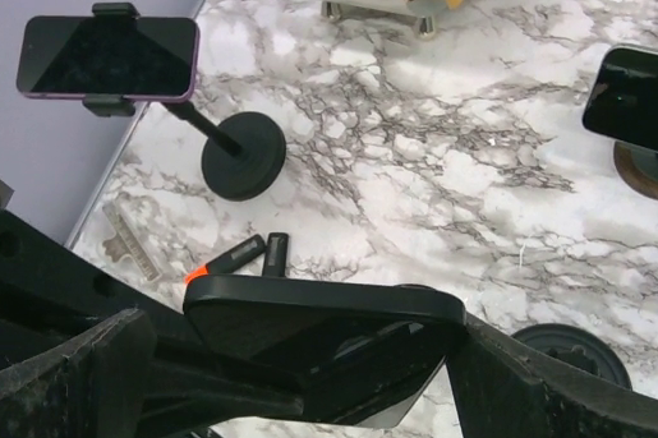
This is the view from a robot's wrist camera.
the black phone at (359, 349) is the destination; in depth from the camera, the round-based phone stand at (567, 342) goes closer
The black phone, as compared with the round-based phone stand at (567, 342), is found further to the left in the image.
